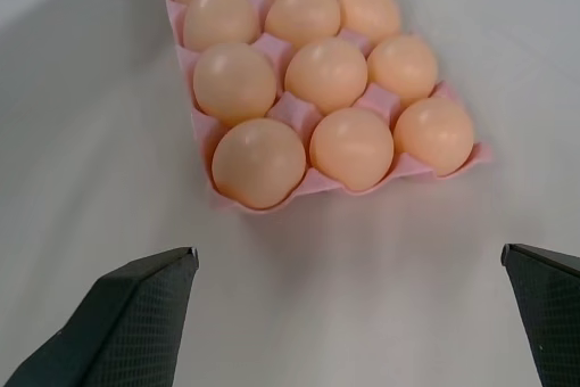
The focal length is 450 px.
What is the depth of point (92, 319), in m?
0.07
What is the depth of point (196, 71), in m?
0.20
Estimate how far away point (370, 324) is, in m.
0.18
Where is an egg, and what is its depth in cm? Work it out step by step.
Position in the image: (433, 131)
Opposite edges: (403, 113), (470, 153)
Apparent size = √((470 - 403)² + (153 - 113)²) = 78 px
Physical size ≈ 3.6 cm
Distance = focal length × physical size / apparent size = 450 × 3.6 / 78 = 20.8 cm
